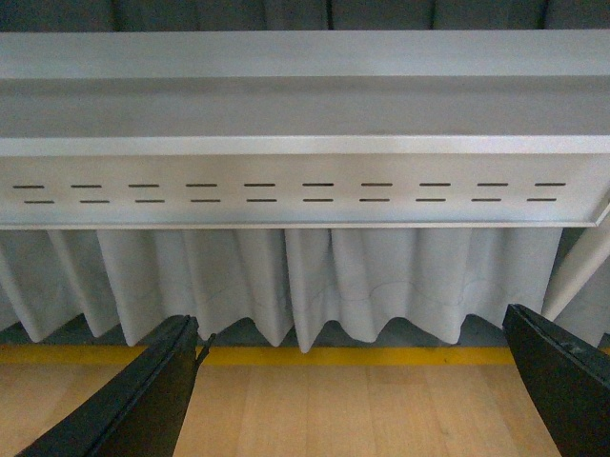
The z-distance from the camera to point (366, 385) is 30.5 inches.
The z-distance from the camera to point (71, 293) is 31.1 inches.
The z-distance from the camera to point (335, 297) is 29.3 inches.
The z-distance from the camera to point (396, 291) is 28.1 inches.
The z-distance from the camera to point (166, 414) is 3.2 inches.
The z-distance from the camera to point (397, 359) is 32.8 inches.
